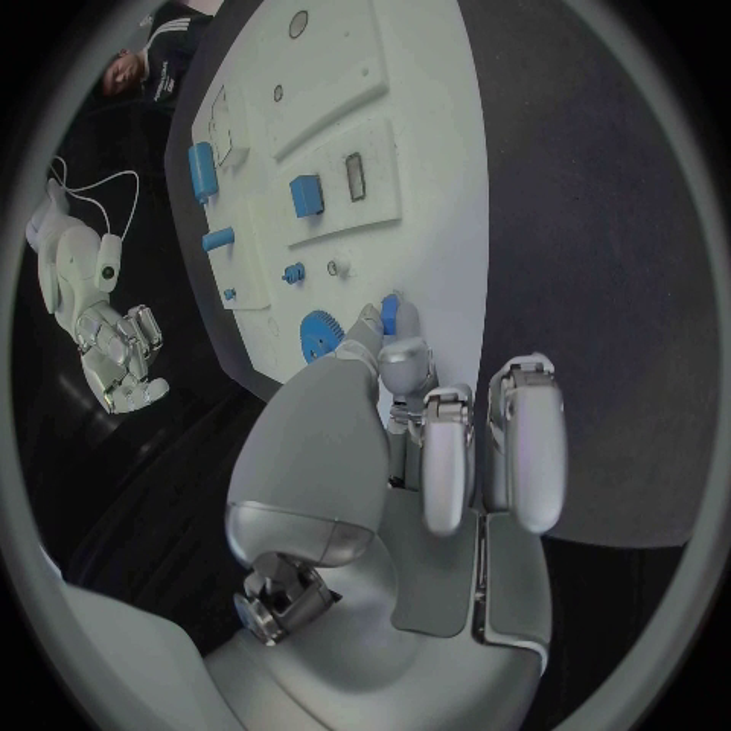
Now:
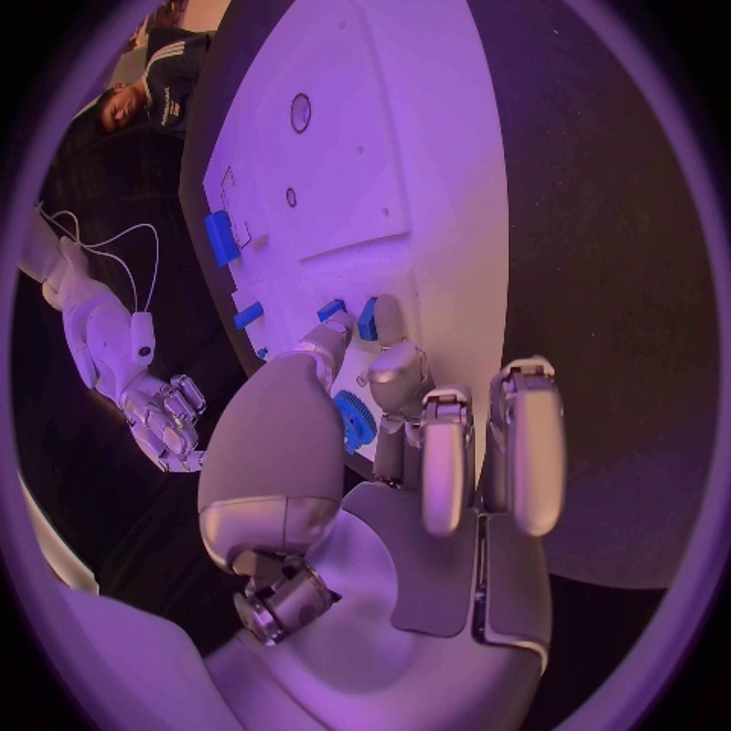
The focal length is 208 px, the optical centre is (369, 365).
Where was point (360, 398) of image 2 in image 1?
[334, 316]
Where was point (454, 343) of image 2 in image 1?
[438, 188]
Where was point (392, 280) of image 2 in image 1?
[370, 135]
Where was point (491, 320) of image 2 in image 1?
[474, 152]
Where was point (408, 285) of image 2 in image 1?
[387, 135]
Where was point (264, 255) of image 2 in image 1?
[242, 172]
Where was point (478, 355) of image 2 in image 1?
[466, 195]
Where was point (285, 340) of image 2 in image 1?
[254, 268]
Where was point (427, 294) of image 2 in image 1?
[406, 141]
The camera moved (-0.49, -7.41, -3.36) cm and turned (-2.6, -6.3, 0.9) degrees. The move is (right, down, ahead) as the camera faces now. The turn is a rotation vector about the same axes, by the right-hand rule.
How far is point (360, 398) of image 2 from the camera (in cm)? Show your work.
Match in image 1: (334, 316)
Lens distortion: too large to triangulate
Depth ≈ 22.0 cm
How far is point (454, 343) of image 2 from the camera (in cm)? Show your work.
Match in image 1: (438, 188)
Lens distortion: too large to triangulate
Depth ≈ 12.2 cm
